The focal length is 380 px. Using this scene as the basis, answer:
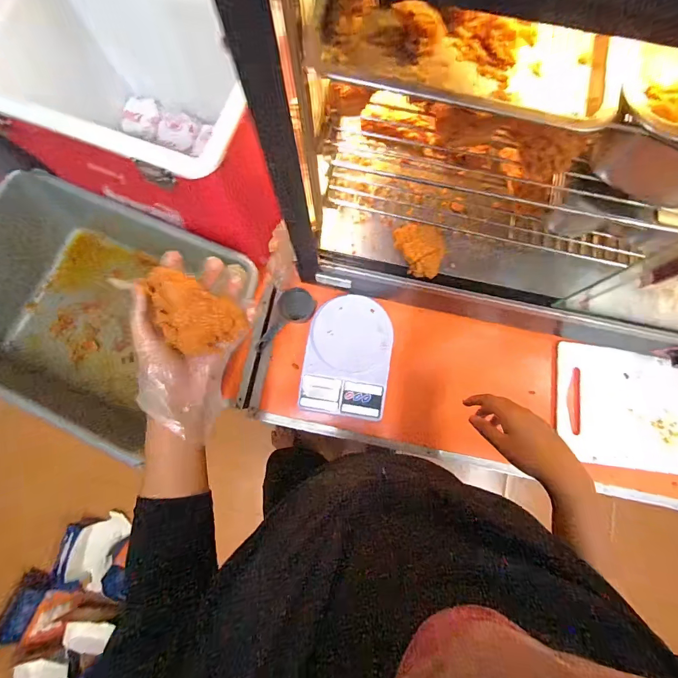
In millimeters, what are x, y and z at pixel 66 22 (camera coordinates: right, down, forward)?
(-399, -462, 581)

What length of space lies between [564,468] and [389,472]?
0.309 meters

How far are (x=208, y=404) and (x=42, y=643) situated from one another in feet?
5.550

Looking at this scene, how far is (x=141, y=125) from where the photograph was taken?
27.12 inches

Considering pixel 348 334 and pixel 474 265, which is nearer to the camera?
pixel 474 265

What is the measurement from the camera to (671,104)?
297mm

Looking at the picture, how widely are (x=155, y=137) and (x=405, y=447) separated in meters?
0.714

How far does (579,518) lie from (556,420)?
28.2 centimetres

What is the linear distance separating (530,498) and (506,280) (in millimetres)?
358

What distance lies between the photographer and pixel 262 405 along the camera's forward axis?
2.254 ft

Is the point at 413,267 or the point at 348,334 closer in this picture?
the point at 413,267

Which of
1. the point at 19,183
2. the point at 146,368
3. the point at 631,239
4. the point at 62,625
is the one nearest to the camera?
the point at 146,368

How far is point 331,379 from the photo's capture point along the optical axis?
2.229 feet

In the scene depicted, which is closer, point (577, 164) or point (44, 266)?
point (577, 164)

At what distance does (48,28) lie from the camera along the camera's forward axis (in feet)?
1.858

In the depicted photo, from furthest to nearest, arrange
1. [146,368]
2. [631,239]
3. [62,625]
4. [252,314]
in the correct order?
[62,625], [631,239], [252,314], [146,368]

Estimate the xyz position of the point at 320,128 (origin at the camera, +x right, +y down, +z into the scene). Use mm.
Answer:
(-21, -237, 438)

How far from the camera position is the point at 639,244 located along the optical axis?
21.40 inches

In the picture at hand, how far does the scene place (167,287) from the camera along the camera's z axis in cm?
40.2

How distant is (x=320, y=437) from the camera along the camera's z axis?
2.224ft

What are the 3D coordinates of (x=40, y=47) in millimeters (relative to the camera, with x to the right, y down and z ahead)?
(-426, -415, 565)

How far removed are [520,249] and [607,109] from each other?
348 mm

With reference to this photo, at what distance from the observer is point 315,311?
2.308 feet
